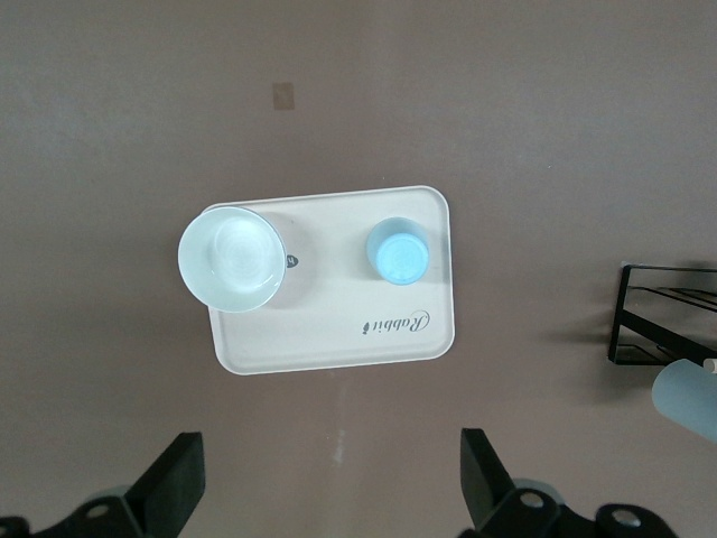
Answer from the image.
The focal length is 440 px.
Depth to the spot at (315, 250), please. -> Roughly 53.6 centimeters
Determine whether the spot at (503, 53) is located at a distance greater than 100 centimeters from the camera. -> Nope
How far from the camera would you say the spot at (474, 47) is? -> Roughly 49.2 centimeters
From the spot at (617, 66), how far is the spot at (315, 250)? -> Roughly 41.3 centimeters
